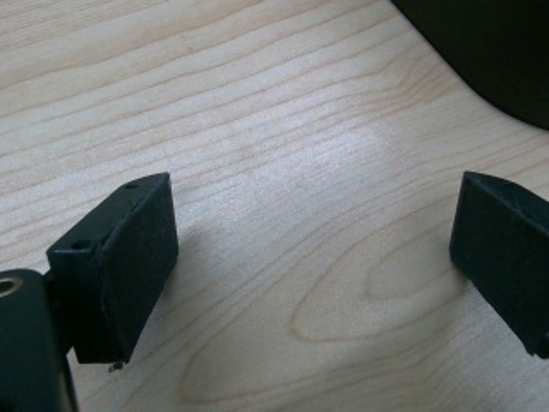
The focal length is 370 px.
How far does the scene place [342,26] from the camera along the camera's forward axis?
13.7cm

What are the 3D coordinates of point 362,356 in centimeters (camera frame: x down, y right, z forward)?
(3.7, 2.2, 9.0)

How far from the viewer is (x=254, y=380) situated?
0.291 feet

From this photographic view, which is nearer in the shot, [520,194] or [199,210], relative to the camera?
[520,194]

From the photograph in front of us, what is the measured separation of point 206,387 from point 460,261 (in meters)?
0.07

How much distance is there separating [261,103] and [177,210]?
0.04 meters

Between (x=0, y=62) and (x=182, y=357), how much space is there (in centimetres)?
12.2

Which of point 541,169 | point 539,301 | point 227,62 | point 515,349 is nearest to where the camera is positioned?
point 539,301

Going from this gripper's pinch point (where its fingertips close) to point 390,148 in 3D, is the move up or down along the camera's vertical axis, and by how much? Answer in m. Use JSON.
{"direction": "up", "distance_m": 0.020}

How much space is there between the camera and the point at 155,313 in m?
0.10

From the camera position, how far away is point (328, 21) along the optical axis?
138mm

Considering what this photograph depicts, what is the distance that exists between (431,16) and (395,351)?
0.11 metres

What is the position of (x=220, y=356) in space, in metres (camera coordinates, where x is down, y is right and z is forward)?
(0.037, -0.013, 0.091)

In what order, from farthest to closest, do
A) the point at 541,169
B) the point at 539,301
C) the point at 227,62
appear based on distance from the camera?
the point at 227,62, the point at 541,169, the point at 539,301

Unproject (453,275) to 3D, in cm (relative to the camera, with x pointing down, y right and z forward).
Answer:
(1.8, 4.8, 9.7)

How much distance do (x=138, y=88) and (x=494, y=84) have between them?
0.12 m

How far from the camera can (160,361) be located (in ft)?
0.30

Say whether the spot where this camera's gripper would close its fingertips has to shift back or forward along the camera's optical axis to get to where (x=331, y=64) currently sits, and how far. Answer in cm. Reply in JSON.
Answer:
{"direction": "forward", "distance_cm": 1.8}

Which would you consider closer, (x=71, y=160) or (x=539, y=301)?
(x=539, y=301)

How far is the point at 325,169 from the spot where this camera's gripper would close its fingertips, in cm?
1.3

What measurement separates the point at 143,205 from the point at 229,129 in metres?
0.05

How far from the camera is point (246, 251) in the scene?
10.2 cm

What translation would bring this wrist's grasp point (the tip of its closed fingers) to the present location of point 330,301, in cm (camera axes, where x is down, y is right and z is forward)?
(2.2, 0.0, -1.6)

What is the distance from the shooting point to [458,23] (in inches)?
4.54

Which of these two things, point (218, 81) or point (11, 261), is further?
point (218, 81)

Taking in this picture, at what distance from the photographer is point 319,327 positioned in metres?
0.09

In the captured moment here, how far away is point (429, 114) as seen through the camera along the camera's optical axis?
0.12m
